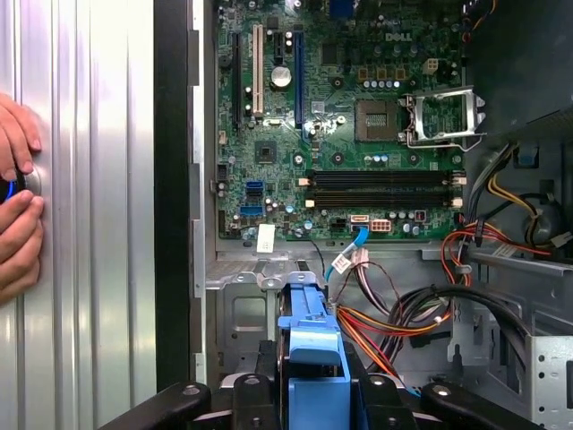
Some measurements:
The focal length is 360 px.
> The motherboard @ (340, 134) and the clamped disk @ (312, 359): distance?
27.0 centimetres.
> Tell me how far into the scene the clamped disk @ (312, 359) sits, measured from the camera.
11.9 centimetres.
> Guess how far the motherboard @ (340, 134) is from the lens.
35.1 centimetres.
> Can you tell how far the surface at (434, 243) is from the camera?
36.1 centimetres.
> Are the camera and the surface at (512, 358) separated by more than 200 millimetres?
Yes.
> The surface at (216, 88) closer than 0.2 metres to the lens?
No.
